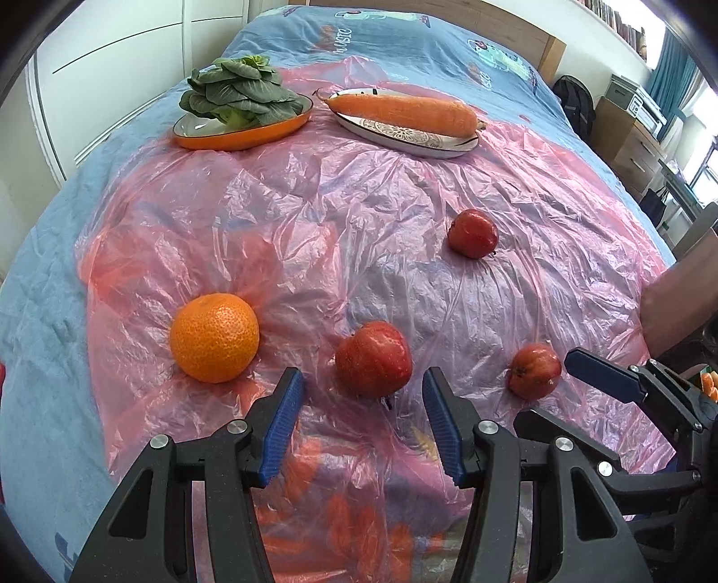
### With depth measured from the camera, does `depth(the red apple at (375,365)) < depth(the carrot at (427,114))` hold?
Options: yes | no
yes

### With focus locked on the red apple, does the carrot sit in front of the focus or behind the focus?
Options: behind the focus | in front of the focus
behind the focus

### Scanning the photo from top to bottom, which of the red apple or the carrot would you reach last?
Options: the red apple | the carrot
the red apple

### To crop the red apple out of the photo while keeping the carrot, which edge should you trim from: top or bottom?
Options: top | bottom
bottom

